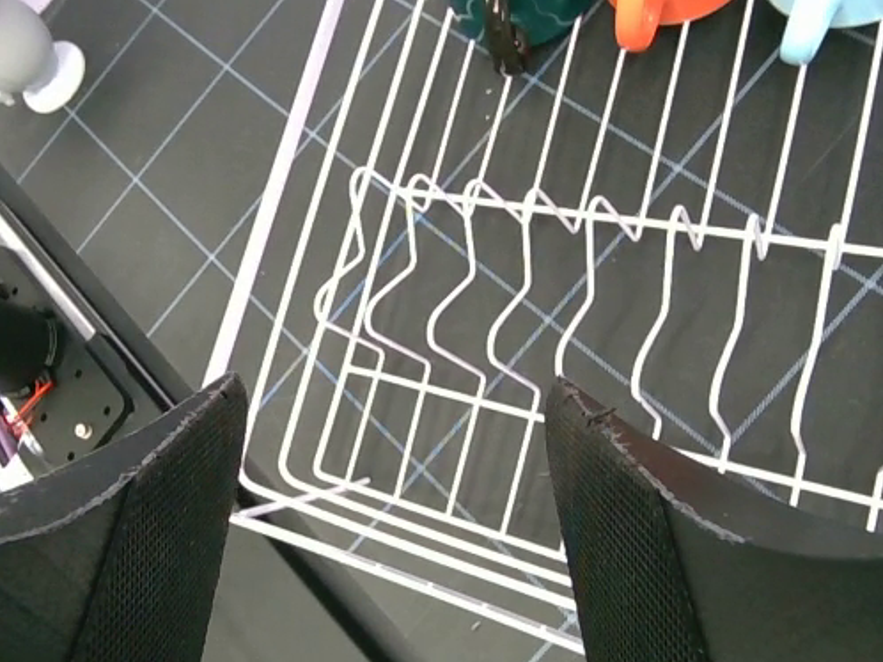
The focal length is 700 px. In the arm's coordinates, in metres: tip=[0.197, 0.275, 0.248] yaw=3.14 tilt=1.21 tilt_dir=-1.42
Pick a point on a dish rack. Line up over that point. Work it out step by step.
Dish rack: at (610, 267)
Going straight down, the gripper lands at: (569, 474)
Error right in the image: about 0.030 m
Error up in the image: about 0.109 m
Image right, in the arm's axes = (cos(yaw), sin(yaw)) = (cos(3.14), sin(3.14)) = (-1.000, 0.002)
Image up, in the arm's axes = (-sin(yaw), cos(yaw)) = (-0.002, -1.000)
Move = error right * image right + error up * image up = 0.030 * (-1.000, 0.002) + 0.109 * (-0.002, -1.000) = (-0.030, -0.109) m
Goal = tip + move = (0.197, 0.275) + (-0.030, -0.109) = (0.167, 0.166) m
Distance to move = sqrt((-0.030)^2 + (-0.109)^2) = 0.113 m
Lined up before moving (within 0.02 m)? 0.113 >= 0.02, so no
